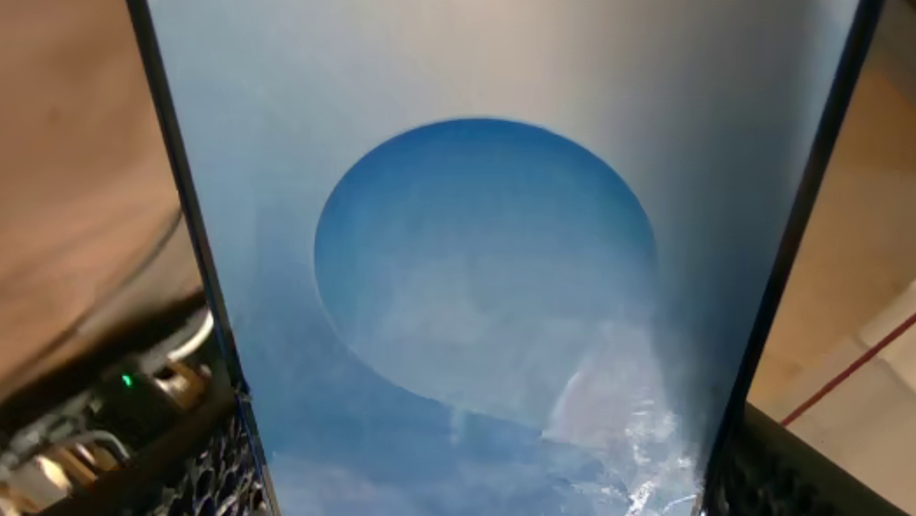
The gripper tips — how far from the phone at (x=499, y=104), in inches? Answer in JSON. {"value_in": 2.2}
